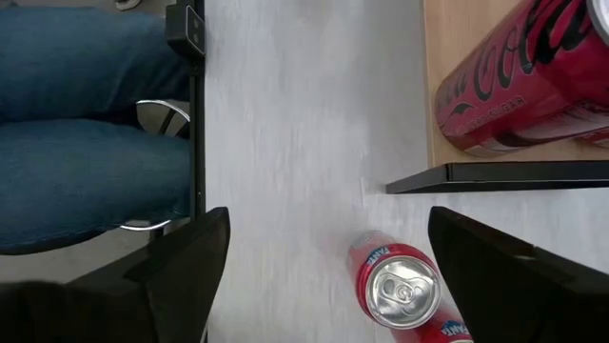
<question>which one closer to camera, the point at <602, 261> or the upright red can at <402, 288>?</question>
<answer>upright red can at <402, 288></answer>
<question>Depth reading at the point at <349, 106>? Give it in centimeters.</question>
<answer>36.5</answer>
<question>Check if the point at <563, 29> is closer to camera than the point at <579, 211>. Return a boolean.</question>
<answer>True</answer>
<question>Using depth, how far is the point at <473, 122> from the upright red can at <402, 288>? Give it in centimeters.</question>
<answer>12.8</answer>
